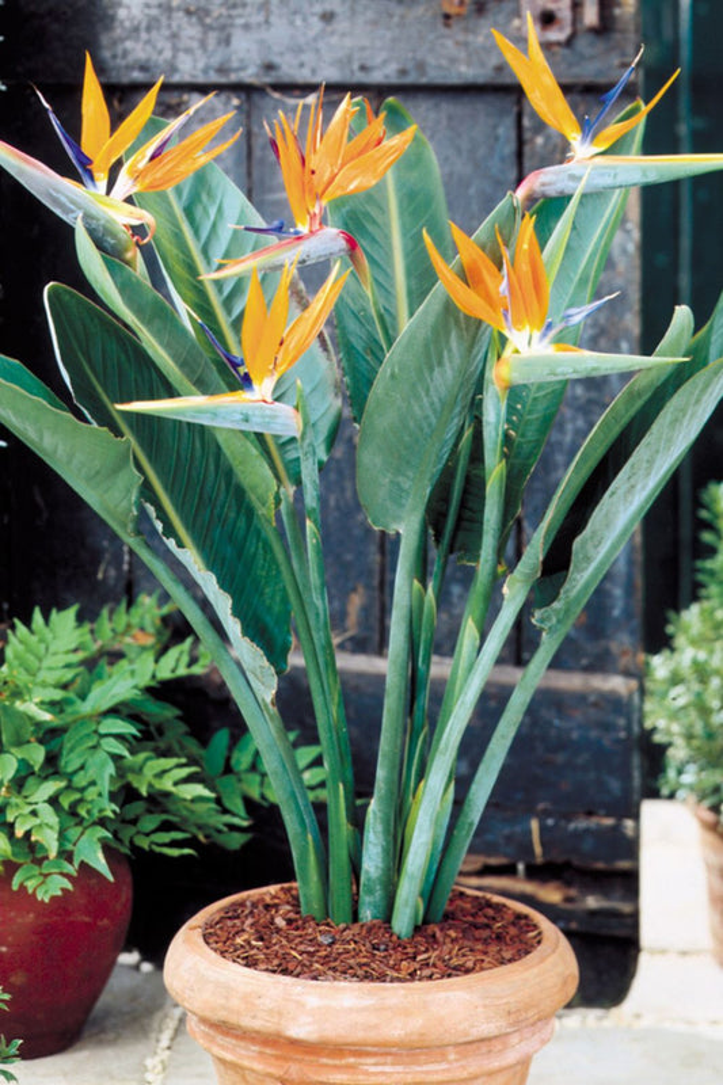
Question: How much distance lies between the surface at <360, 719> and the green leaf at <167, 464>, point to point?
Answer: about 0.73 m

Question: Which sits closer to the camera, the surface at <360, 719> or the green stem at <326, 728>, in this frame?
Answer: the green stem at <326, 728>

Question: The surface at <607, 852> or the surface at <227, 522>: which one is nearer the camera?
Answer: the surface at <227, 522>

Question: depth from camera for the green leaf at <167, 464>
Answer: about 1.87 m

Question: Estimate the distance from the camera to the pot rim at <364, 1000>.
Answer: about 1.75 m

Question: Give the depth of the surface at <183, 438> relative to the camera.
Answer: about 1.88 m

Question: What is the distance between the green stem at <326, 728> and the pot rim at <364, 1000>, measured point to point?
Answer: about 0.28 m

